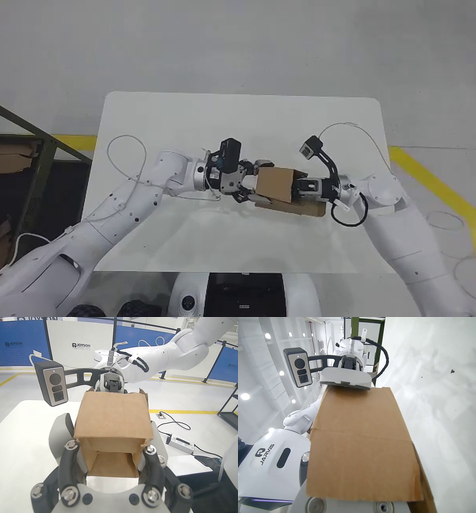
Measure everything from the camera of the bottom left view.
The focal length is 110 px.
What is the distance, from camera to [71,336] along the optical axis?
2.305m

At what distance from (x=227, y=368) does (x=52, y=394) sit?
463.8 cm

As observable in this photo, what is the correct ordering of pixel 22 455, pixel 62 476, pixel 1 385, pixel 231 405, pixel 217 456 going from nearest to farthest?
1. pixel 62 476
2. pixel 22 455
3. pixel 217 456
4. pixel 1 385
5. pixel 231 405

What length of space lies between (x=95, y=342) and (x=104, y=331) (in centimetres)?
29.8

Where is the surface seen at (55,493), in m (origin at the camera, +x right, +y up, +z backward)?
(-0.045, -0.055, -0.069)

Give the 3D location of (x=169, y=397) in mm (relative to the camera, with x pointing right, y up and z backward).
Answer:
(1009, 343, -2255)

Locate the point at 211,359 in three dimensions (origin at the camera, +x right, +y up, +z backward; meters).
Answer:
(2.577, 1.555, -3.109)

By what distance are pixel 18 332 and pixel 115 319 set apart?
2050 millimetres

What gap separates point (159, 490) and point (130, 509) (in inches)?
0.84

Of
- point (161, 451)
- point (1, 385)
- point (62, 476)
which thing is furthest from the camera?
point (1, 385)

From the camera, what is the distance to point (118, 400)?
119mm

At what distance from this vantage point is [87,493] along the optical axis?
5.7cm

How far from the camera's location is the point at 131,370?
0.834 ft

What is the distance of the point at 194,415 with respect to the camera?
1.830m

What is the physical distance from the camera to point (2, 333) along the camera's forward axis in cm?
199.9

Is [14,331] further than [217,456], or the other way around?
[14,331]

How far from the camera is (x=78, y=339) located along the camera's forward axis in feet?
7.742

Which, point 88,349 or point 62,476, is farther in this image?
point 88,349

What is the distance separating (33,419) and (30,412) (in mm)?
57

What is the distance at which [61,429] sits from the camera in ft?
0.311

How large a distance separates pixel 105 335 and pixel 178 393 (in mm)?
2019

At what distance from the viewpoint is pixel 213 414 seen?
1.929 m

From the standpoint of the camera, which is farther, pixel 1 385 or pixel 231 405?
pixel 231 405
